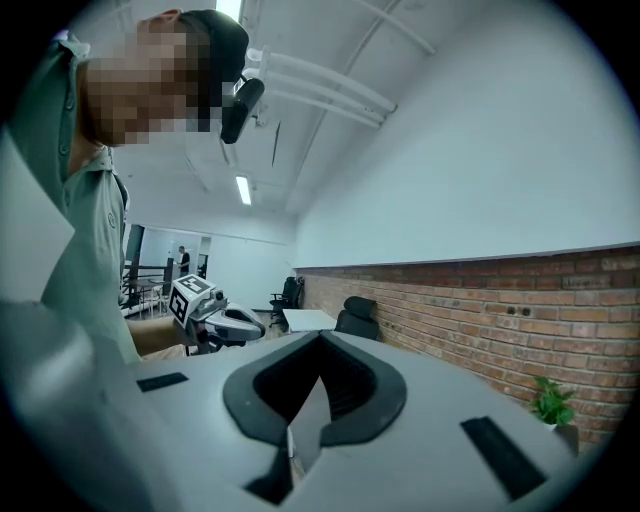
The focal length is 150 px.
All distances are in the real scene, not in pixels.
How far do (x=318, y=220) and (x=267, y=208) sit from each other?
235.0 centimetres

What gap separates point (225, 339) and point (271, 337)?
9.103ft

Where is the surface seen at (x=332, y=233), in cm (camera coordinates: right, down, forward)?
(14.4, -30.0, 187.0)

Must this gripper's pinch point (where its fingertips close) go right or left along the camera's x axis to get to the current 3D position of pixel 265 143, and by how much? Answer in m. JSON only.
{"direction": "left", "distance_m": 0.649}

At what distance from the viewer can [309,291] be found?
296.4cm

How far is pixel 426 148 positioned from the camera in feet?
2.24

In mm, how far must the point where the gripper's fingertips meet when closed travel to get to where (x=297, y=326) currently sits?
1499

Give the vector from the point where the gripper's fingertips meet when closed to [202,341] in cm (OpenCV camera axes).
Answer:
(-21.8, 10.7, 11.3)

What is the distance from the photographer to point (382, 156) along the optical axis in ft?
3.54

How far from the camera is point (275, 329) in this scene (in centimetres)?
292.2

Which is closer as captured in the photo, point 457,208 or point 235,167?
point 457,208

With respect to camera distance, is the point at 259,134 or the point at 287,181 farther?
the point at 287,181

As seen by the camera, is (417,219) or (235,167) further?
(235,167)

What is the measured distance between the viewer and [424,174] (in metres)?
0.71

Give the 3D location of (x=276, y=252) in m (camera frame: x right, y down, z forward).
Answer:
(-1.256, -0.136, 4.144)

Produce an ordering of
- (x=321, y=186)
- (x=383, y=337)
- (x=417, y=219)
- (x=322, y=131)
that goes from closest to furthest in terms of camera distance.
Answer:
(x=417, y=219) < (x=383, y=337) < (x=322, y=131) < (x=321, y=186)

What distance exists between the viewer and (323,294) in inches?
89.71

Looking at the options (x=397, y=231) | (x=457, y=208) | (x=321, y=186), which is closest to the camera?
(x=457, y=208)

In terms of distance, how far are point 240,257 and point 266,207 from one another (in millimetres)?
1602

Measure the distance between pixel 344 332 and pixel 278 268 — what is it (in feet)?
10.67

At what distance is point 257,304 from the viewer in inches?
153.79

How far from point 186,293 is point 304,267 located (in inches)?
113.99

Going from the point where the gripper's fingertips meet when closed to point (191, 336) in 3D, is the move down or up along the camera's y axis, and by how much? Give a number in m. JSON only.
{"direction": "down", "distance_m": 0.095}

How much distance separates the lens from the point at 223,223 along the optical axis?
3.73m

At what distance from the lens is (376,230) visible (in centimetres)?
110.0

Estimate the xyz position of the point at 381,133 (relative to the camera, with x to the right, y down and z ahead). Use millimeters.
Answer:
(551, -1131, 1091)

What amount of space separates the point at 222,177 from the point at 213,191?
38.15 inches
